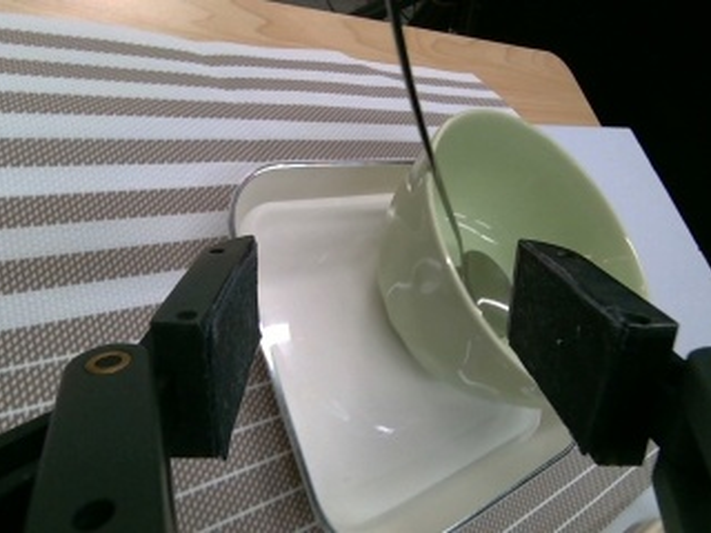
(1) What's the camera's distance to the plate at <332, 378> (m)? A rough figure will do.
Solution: 0.18 metres.
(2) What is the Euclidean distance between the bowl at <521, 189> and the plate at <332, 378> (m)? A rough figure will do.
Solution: 0.13 metres.
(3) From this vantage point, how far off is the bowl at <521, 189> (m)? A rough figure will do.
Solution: 0.23 metres.
